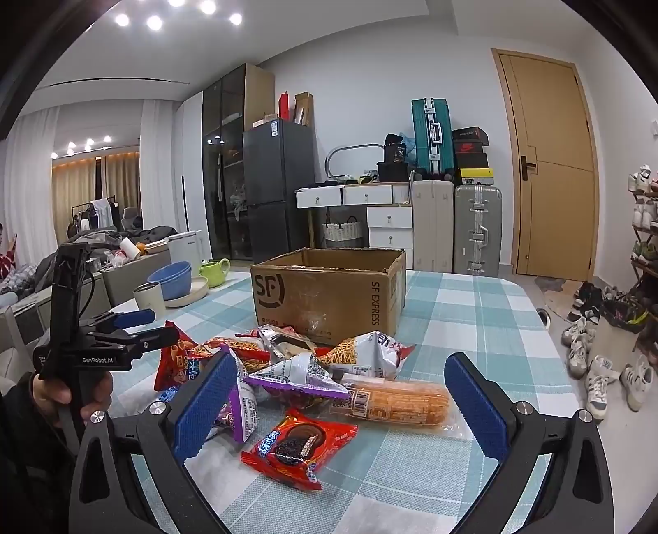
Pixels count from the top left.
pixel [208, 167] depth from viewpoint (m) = 2.94
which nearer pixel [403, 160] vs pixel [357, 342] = pixel [357, 342]
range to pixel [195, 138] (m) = 2.82
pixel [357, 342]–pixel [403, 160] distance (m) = 2.04
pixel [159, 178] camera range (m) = 2.95
